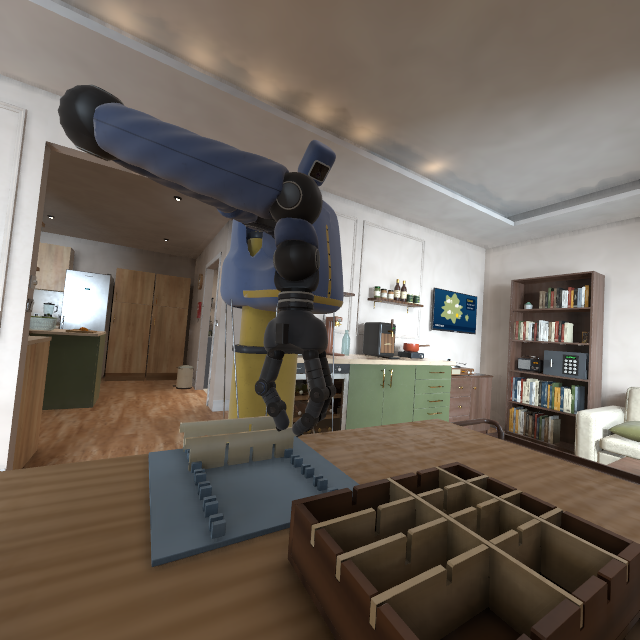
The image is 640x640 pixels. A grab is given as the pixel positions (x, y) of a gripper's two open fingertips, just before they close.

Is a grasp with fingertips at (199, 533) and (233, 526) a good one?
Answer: Yes

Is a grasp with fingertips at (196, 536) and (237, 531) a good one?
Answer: Yes

